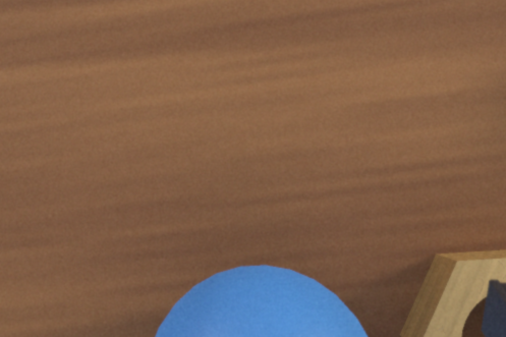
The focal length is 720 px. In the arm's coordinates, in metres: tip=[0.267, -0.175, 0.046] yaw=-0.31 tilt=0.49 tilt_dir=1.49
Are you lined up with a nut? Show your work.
Nut: pixel (469, 283)
Going straight down, the gripper lands at: (159, 270)
Offset right in the picture ~ 0.061 m
Offset up in the picture ~ 0.000 m
Picture right, in the arm's axes = (cos(yaw), sin(yaw)) = (cos(-0.31), sin(-0.31)) = (0.952, -0.305)
Picture up, in the arm's axes = (-sin(yaw), cos(yaw)) = (0.305, 0.952)
Move = offset right * picture right + offset up * picture up = 0.061 * (0.952, -0.305) + 0.000 * (0.305, 0.952) = (0.058, -0.019) m
Goal = tip + move = (0.267, -0.175) + (0.058, -0.019) = (0.325, -0.194) m
Distance to move = sqrt(0.058**2 + (-0.019)**2) = 0.061 m
Lined up (within 0.02 m)? 0.061 >= 0.02, so no
